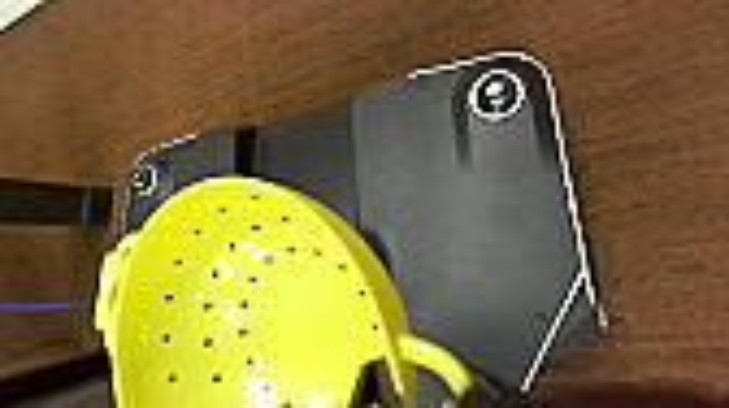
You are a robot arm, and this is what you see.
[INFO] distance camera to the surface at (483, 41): 71.1 cm
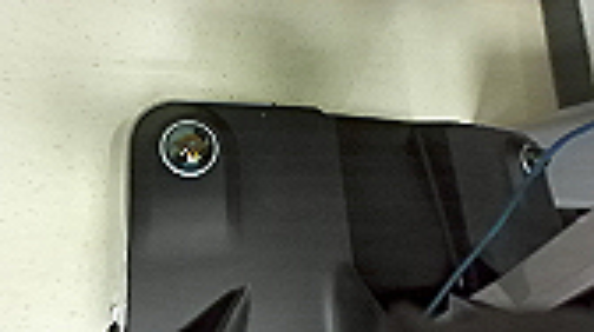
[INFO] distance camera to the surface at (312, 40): 74.9 cm
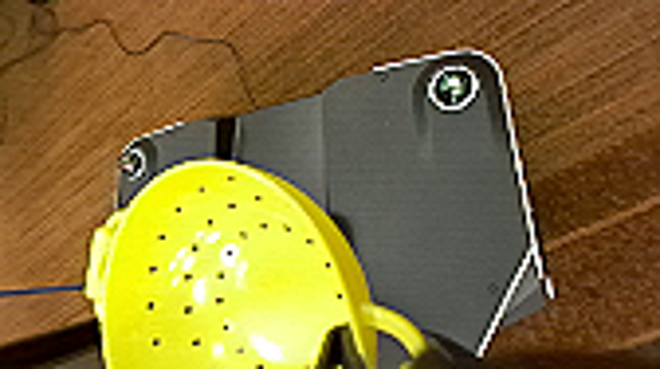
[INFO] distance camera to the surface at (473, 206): 39.8 cm
